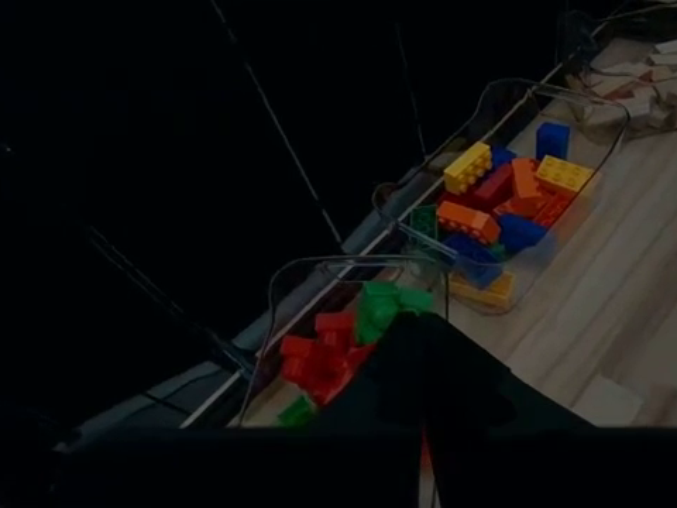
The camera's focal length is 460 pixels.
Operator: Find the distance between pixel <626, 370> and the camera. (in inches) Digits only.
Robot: 15.4
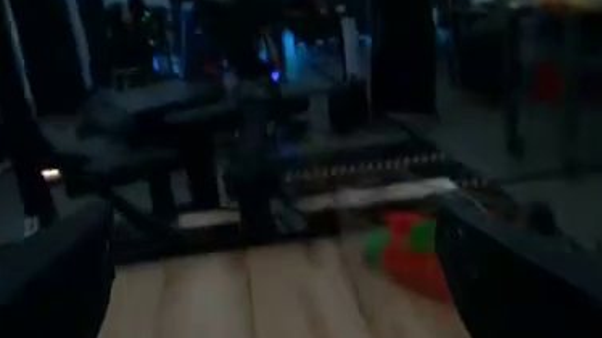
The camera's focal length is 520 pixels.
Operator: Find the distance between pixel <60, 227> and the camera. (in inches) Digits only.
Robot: 3.4
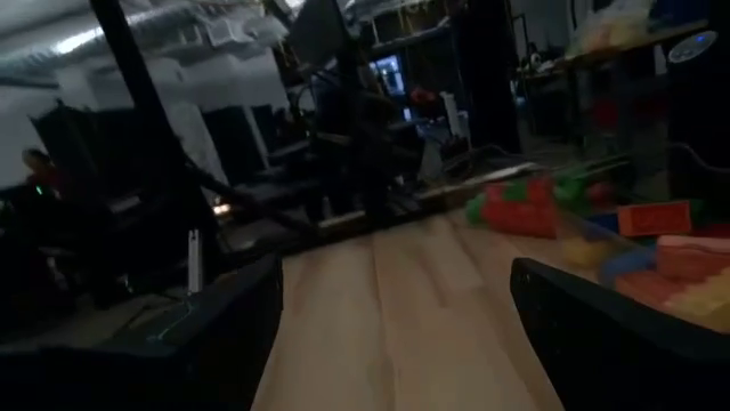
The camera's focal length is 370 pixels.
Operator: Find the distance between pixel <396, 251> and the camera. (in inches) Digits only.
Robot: 23.8
